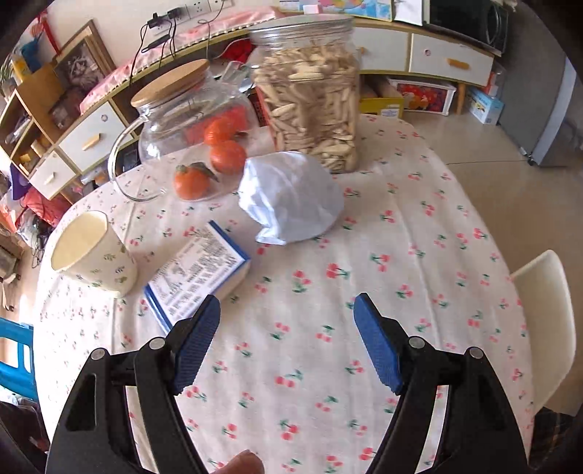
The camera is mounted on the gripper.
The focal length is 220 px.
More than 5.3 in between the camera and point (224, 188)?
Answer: yep
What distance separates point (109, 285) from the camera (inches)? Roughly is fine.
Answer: 6 in
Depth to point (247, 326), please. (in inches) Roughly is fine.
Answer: 6 in
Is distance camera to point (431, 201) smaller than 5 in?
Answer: nope
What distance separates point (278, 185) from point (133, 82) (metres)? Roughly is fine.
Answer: 0.77 m
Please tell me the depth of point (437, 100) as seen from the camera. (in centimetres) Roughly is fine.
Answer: 66 cm
